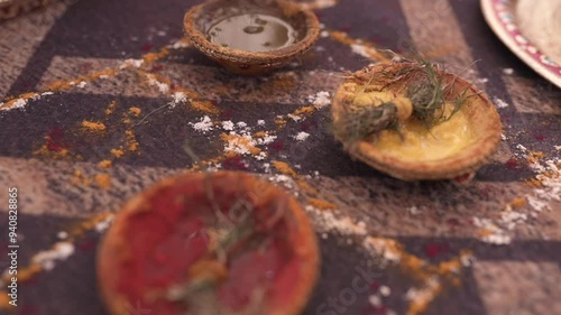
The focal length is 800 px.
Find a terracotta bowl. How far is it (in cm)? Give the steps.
Location: (420, 164)
Opposite edges: (334, 103), (496, 146)
Size in pixels = √((496 - 334)² + (146 - 103)²) = 168 px
True size ≈ 7.8 cm
Distance = focal length × true size / size in pixels = 800 × 7.8 / 168 = 37.1 cm
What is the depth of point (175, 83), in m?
0.447
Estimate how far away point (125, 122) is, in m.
0.417
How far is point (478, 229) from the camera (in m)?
0.377
